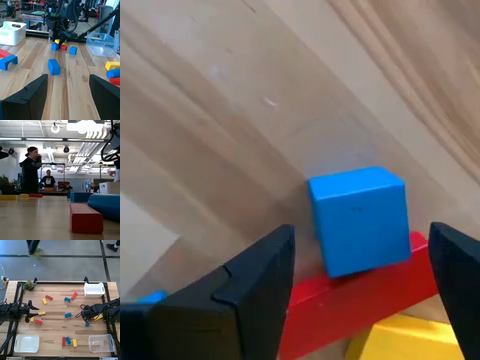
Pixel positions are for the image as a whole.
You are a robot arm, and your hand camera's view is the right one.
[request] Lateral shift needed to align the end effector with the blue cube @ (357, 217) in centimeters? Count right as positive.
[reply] -0.3
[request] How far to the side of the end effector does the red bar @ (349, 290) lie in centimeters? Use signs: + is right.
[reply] -0.5
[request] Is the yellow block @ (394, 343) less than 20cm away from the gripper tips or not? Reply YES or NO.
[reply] YES
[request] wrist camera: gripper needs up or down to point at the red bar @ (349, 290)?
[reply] down
